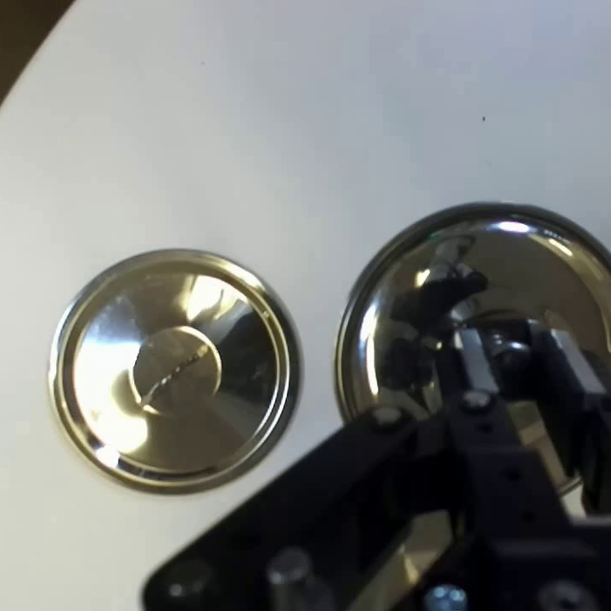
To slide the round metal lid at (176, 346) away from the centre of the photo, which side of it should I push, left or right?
right

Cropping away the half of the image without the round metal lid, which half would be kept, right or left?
left

